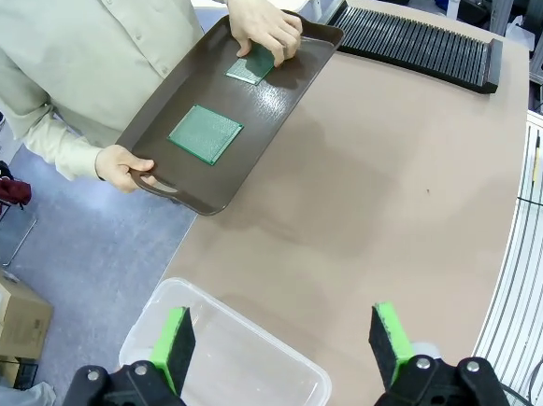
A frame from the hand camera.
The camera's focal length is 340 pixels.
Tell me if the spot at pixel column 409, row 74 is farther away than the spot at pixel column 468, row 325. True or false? true
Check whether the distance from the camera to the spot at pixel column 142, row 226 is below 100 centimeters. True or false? false
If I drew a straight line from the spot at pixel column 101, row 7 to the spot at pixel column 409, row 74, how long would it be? The distance is about 66.5 centimeters.
